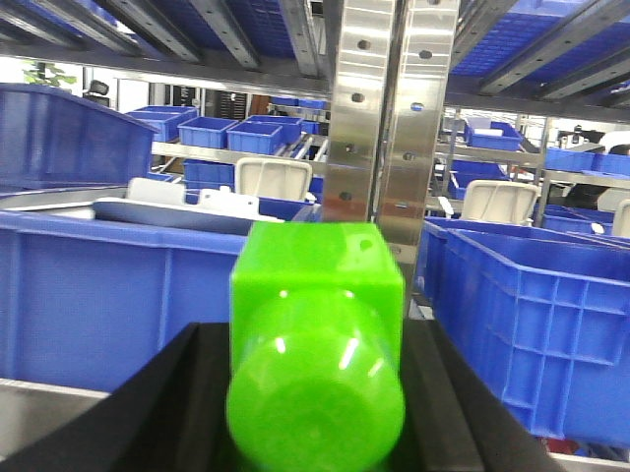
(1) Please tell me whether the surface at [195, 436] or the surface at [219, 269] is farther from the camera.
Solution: surface at [219, 269]
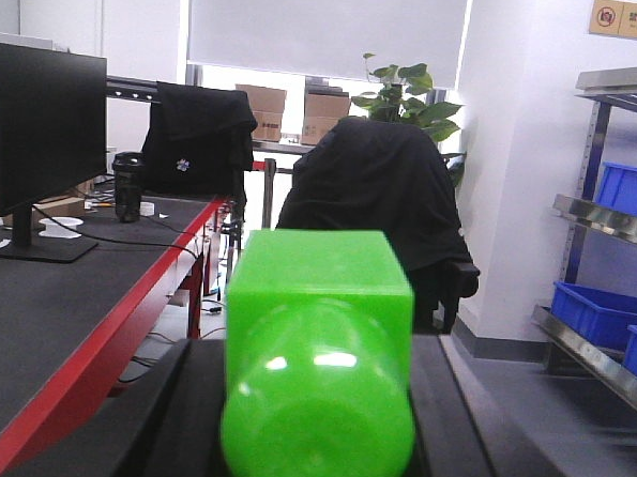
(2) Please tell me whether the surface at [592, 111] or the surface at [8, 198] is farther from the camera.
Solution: surface at [592, 111]
